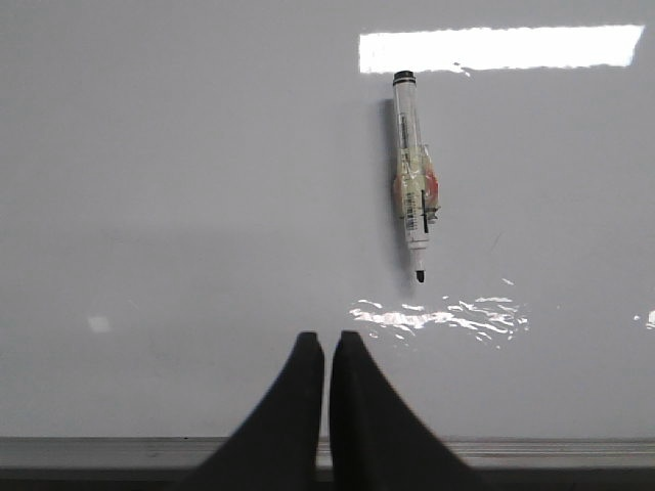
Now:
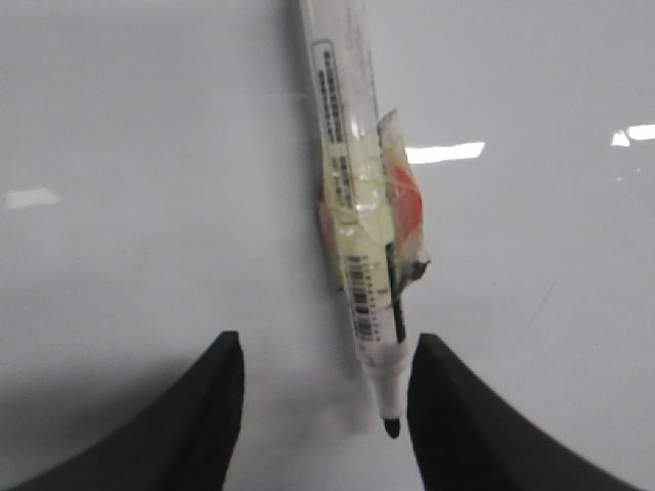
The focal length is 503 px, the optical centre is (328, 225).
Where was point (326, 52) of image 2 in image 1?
[403, 117]
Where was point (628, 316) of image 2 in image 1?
[538, 252]
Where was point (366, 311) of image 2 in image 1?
[412, 216]
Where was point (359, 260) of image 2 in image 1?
[410, 194]
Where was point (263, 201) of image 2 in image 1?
[369, 181]
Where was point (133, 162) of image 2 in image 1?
[318, 161]
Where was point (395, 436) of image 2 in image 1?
[422, 281]
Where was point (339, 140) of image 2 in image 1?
[405, 147]
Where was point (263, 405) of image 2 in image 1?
[359, 276]
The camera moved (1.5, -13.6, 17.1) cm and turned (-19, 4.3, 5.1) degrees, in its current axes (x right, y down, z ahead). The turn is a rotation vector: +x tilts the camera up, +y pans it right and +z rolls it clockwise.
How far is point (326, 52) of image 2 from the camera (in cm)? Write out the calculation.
Same point in image 1: (403, 117)
Lens distortion: small
Corrected for the turn = (403, 117) rotated by (19, -4.3, -5.1) degrees = (353, -82)
Shift in y = -82 - 52 = -134 px
Pixels from centre = -82 - 225 = -307 px
Depth = (focal length * move down - pixels from centre * move ahead) / shift = (503 * (-13.6) - (-307) * 17.1) / (-134) = (-6840.8 - (-5249.7)) / (-134) = -1591.1 / (-134) = 11.9 cm
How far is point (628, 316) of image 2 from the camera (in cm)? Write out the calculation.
Same point in image 1: (538, 252)
Lens distortion: small
Corrected for the turn = (538, 252) rotated by (19, -4.3, -5.1) degrees = (497, 65)
Shift in y = 65 - 316 = -251 px
Pixels from centre = 65 - 225 = -160 px
Depth = (focal length * move down - pixels from centre * move ahead) / shift = (503 * (-13.6) - (-160) * 17.1) / (-251) = (-6840.8 - (-2736)) / (-251) = -4104.8 / (-251) = 16.4 cm
